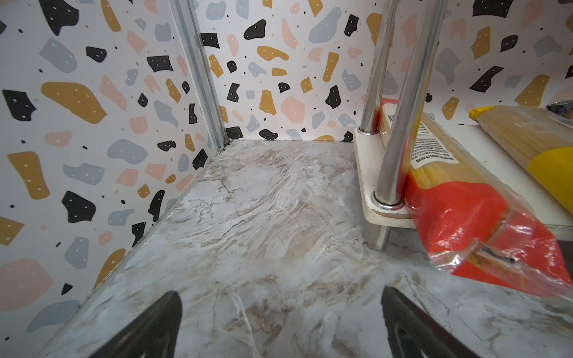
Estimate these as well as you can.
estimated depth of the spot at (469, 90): 38 centimeters
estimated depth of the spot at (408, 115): 14 centimeters
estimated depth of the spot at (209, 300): 21 centimeters
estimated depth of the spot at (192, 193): 35 centimeters
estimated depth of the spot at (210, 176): 39 centimeters
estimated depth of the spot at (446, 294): 19 centimeters
